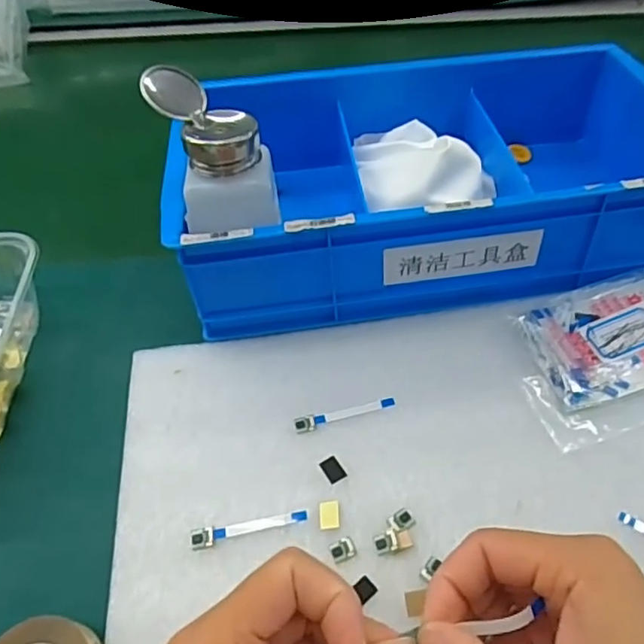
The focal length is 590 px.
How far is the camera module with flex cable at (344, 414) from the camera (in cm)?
34.8
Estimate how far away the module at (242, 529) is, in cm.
30.8
